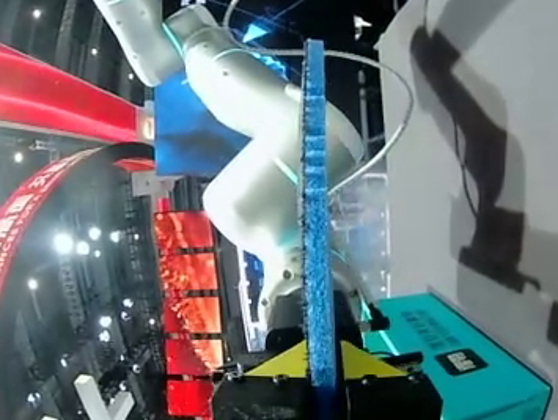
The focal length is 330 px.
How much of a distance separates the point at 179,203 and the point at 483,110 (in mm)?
7229

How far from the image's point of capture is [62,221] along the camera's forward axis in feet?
15.48

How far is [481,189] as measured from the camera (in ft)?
1.31

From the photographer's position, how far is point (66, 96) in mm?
3990

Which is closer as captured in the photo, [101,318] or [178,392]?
[101,318]

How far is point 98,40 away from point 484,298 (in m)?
7.17

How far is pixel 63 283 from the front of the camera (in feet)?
15.45

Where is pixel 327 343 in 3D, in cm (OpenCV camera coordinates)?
(1.3, 4.0, 9.2)

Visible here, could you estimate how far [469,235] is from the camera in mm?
441

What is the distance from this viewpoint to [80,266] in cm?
519.1

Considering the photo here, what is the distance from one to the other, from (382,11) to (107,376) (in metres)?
7.21

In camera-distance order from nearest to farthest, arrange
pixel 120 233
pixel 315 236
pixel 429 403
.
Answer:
pixel 429 403 → pixel 315 236 → pixel 120 233

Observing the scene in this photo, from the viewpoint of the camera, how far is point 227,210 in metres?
0.34

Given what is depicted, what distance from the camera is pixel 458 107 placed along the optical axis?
44.4cm

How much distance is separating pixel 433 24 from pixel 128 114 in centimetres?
614.6

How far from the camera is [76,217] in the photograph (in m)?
5.12

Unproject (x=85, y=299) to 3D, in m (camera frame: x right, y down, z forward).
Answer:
(-3.628, 1.563, 5.232)

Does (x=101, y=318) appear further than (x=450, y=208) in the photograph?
Yes

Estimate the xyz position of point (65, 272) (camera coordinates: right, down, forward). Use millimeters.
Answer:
(-3710, 1002, 4770)

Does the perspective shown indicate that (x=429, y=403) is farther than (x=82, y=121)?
No

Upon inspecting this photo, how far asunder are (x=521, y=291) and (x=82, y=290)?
6386mm

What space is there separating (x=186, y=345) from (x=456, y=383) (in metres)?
7.78

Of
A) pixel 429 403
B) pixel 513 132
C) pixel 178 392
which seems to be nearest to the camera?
pixel 429 403
